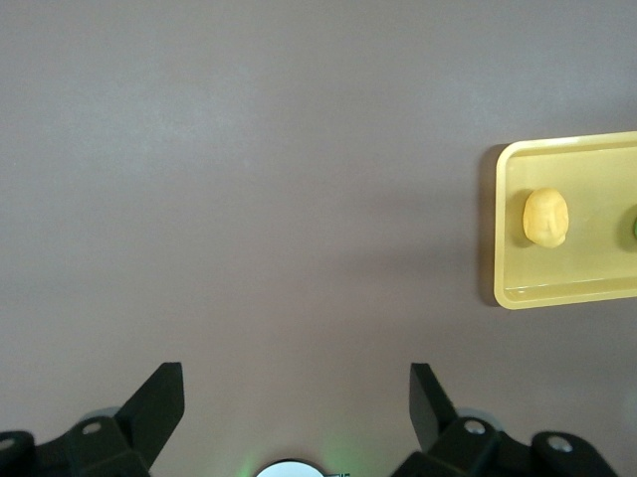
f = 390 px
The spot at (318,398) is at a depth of 65.9 centimeters.
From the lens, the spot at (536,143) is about 55.9 centimeters away.
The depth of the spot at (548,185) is 59.6 centimeters.
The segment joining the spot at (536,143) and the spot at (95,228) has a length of 67.2 centimeters.
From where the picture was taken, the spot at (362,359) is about 64.6 centimeters away.
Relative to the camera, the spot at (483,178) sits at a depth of 58.9 centimeters.
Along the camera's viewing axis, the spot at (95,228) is 58.4 centimeters out.
